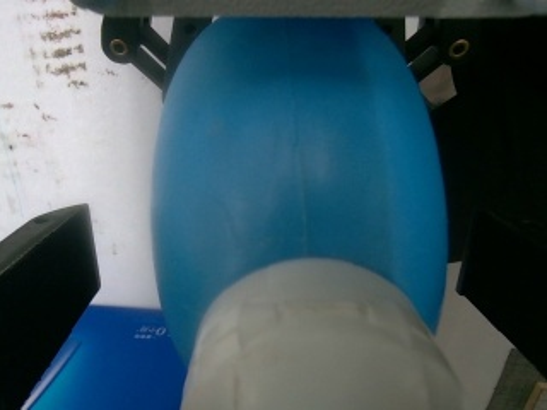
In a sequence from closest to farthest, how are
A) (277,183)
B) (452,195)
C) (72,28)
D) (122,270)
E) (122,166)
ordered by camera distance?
(277,183) < (72,28) < (122,166) < (122,270) < (452,195)

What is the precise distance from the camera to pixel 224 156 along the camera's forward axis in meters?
0.071

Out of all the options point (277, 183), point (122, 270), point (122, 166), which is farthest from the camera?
point (122, 270)

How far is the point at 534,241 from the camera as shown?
3.15 inches

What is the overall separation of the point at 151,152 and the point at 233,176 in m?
0.218

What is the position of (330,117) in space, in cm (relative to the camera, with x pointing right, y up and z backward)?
(1.0, 1.6, -6.7)

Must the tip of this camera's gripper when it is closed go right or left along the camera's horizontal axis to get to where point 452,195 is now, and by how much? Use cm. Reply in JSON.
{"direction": "right", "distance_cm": 19.2}

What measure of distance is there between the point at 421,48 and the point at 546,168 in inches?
14.29

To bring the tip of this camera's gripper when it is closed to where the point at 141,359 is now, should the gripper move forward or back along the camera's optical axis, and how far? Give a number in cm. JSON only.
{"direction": "forward", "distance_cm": 15.5}

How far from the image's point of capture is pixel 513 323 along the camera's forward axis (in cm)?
8.6

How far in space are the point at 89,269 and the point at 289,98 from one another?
0.065m

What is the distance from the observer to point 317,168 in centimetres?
6.5

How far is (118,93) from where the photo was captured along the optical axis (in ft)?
0.842

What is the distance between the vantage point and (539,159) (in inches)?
15.09

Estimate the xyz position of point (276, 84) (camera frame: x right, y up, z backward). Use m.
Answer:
(0.000, 0.022, -0.068)

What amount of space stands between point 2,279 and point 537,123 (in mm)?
448

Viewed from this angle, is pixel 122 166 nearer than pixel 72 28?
No

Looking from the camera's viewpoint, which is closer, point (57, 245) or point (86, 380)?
point (57, 245)

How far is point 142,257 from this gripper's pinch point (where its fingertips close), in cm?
22.4

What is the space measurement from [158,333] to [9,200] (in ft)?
0.541

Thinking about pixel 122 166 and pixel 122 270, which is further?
pixel 122 270

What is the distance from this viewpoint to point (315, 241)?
76mm

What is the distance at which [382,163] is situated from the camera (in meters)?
0.070

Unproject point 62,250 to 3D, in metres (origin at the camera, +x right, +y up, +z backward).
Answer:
(-0.046, -0.010, -0.077)

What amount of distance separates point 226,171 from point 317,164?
2.1 cm

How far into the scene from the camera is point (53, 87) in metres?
0.254

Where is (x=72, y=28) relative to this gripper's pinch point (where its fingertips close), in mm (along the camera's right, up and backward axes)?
(-136, 128, -126)
